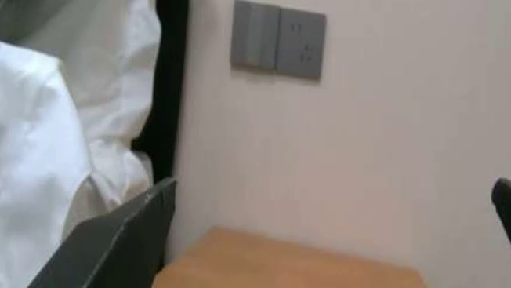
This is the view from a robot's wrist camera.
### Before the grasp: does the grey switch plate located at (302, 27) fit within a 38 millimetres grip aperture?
nope

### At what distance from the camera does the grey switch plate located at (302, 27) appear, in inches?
28.1 inches or so.

